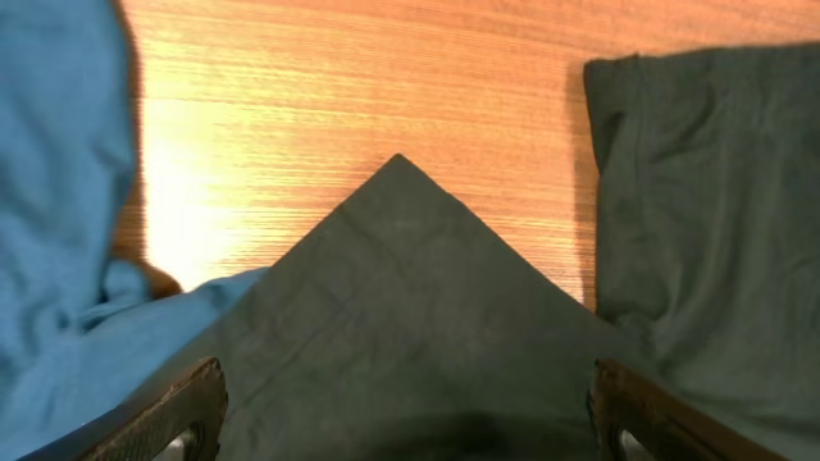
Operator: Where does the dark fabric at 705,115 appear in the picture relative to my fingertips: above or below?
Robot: Above.
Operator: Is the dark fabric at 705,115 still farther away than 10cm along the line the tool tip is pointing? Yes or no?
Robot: Yes.
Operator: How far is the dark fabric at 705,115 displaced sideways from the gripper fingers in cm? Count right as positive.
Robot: 23
